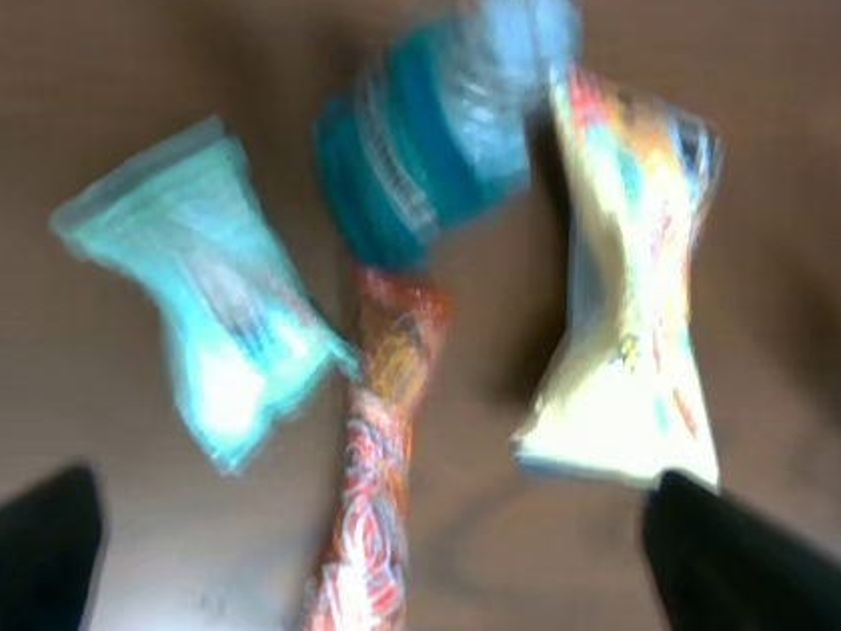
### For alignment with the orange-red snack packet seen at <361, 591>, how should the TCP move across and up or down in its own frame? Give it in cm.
left: 0.3 and down: 17.8

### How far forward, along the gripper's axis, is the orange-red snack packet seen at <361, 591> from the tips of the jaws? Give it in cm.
12.1

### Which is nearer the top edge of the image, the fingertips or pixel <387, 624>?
the fingertips

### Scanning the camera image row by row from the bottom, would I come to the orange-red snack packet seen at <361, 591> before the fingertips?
yes

